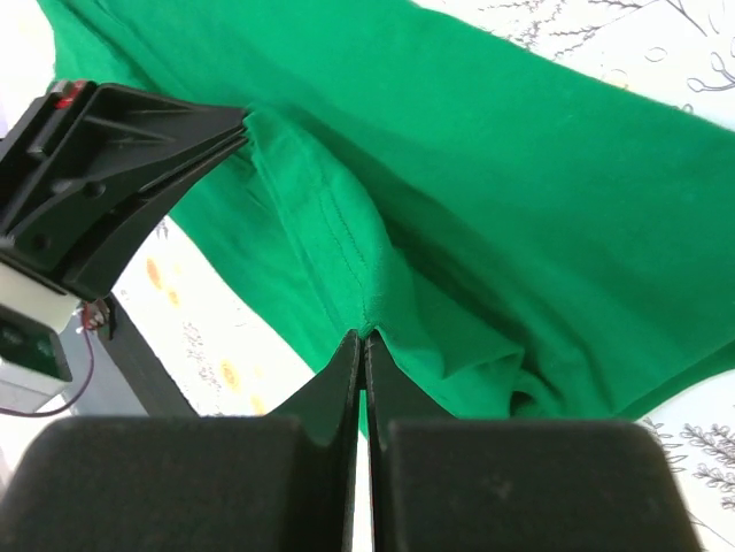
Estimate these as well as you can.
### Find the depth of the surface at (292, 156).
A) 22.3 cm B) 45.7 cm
A

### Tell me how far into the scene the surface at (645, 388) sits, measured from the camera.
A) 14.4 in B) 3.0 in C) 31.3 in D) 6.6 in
D

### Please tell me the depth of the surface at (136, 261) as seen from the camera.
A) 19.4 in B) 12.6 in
A

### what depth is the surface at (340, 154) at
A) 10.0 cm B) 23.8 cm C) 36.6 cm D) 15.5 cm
B

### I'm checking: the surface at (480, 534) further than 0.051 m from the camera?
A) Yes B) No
B

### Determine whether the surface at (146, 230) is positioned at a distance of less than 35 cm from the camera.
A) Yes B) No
A

